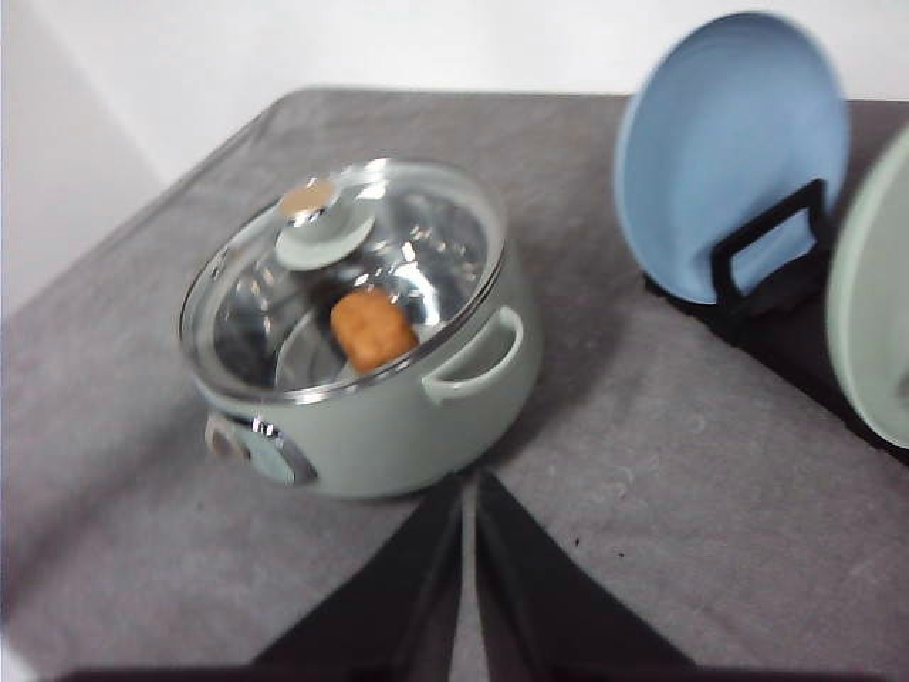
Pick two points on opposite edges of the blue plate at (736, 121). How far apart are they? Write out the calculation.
Real size ≈ 19.0 cm
Opposite edges: (624, 231), (830, 65)
Apparent size = √((830 - 624)² + (231 - 65)²) = 265 px
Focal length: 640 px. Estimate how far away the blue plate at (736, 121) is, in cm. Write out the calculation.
Distance from the camera = focal length · real size / apparent size = 640 · 19.0 / 265 = 45.9 cm
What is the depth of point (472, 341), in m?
0.39
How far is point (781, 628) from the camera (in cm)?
34.6
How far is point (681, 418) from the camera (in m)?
0.45
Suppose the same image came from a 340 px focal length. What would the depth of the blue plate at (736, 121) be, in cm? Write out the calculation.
Distance from the camera = focal length · real size / apparent size = 340 · 19.0 / 265 = 24.4 cm
